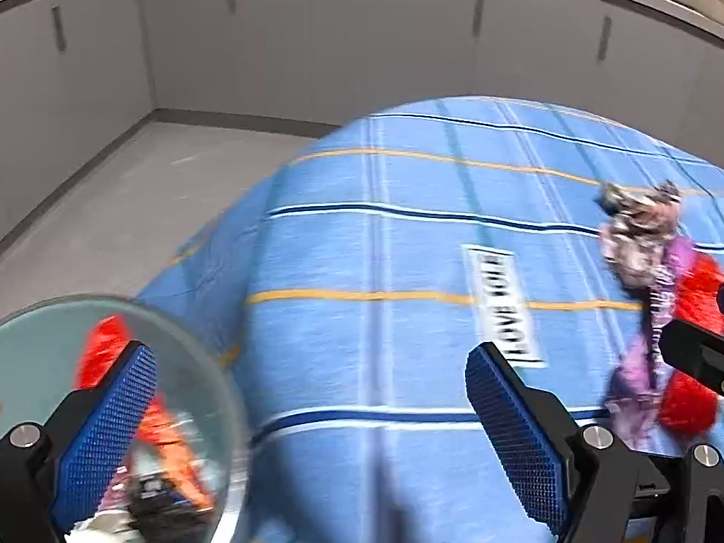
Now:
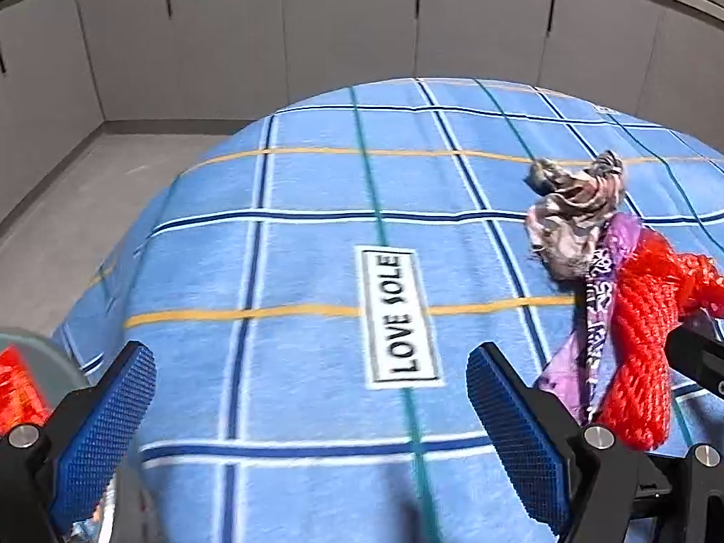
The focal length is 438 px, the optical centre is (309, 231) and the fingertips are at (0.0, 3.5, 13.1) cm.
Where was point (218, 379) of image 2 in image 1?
[354, 352]
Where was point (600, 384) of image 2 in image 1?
[664, 376]
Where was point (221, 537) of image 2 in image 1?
[369, 493]
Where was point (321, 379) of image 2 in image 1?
[445, 356]
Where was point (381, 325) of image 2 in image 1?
[491, 313]
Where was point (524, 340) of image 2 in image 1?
[602, 336]
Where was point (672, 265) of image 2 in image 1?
[719, 283]
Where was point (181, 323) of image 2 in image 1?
[312, 301]
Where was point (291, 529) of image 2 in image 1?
[435, 484]
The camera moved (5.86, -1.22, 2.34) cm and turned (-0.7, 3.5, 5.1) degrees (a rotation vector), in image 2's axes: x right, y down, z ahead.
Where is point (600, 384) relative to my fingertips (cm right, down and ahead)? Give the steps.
In image 1: (664, 376)
Lens distortion: too large to triangulate
Depth by eye ≈ 18.0 cm
Right of the camera ≈ 15.2 cm
Down from the camera ≈ 8.0 cm
Offset = (right, down, depth) - fingertips = (15.2, 8.0, 18.0) - (0.0, 3.5, 13.1) = (15.2, 4.5, 4.9) cm
Is that point where the fingertips would close? no
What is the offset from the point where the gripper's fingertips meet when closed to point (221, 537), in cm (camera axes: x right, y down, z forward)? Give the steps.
In image 1: (369, 493)
Lens distortion: too large to triangulate
Depth by eye ≈ 13.2 cm
Right of the camera ≈ -3.3 cm
Down from the camera ≈ 11.5 cm
Offset = (right, down, depth) - fingertips = (-3.3, 11.5, 13.2) - (0.0, 3.5, 13.1) = (-3.3, 8.0, 0.1) cm
Is that point where the fingertips would close? no
